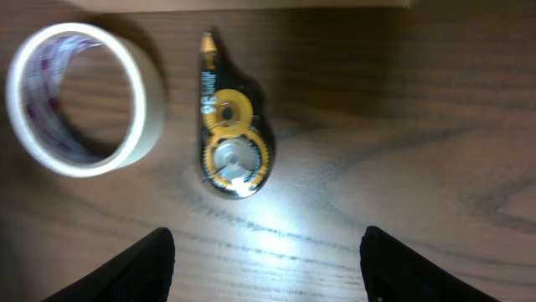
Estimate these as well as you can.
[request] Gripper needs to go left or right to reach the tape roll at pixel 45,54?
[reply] It's left for the tape roll at pixel 45,54.
